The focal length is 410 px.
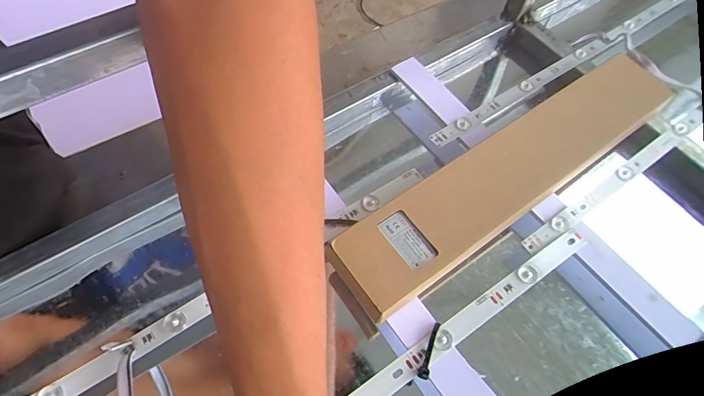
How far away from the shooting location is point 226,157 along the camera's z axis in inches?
6.32

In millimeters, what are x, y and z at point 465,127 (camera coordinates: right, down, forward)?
(93, -58, 336)

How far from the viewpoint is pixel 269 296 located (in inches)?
6.63

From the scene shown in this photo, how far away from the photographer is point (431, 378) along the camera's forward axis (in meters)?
0.248

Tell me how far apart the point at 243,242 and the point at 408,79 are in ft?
0.817

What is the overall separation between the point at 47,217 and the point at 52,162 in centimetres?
4.5

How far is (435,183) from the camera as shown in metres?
0.297

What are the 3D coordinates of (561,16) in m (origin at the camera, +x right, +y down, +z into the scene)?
(0.233, -0.202, 0.454)

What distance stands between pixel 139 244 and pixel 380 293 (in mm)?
204

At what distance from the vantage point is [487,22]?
0.414 m

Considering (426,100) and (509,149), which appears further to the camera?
(426,100)

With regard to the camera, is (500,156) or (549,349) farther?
(500,156)

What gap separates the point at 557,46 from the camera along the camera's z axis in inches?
15.04

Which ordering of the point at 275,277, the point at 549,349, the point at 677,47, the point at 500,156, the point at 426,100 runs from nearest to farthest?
the point at 275,277, the point at 549,349, the point at 500,156, the point at 426,100, the point at 677,47

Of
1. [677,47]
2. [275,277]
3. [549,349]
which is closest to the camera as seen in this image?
[275,277]

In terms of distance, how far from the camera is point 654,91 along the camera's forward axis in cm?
32.9

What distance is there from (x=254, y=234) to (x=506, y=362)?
20.4 cm

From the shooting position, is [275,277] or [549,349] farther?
[549,349]

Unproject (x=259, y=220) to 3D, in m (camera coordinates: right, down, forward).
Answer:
(-0.037, 0.009, 0.164)

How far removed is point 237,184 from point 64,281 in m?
0.227

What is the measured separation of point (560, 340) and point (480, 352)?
5.6cm

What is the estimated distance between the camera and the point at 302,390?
174 millimetres

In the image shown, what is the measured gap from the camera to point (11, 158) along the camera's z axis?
0.318 m
